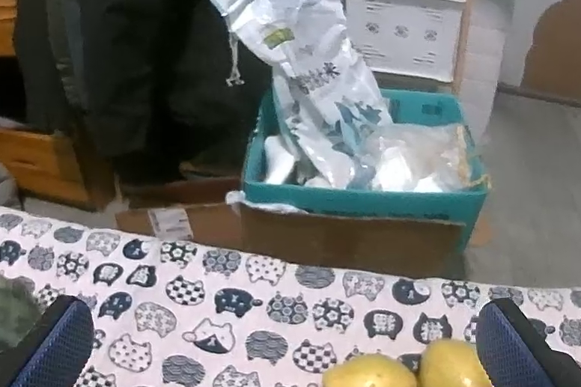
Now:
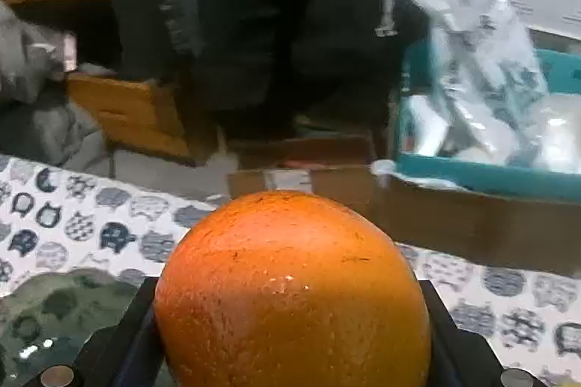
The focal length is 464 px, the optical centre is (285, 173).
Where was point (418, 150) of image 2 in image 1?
[266, 180]
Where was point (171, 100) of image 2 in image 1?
[71, 151]
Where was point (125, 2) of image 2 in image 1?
[29, 61]
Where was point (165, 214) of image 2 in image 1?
[47, 233]
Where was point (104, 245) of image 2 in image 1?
[1, 259]
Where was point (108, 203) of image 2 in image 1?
[5, 226]
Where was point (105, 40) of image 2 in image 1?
[15, 97]
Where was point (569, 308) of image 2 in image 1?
[378, 297]
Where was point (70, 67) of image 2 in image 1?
out of view
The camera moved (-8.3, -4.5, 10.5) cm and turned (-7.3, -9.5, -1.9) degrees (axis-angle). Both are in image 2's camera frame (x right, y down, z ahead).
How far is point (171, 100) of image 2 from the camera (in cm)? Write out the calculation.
Match in image 1: (71, 151)
Lens distortion: too large to triangulate
Depth by eye ≈ 91.3 cm
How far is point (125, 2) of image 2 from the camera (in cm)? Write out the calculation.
Match in image 1: (29, 61)
Lens distortion: too large to triangulate
Depth by eye ≈ 67.5 cm
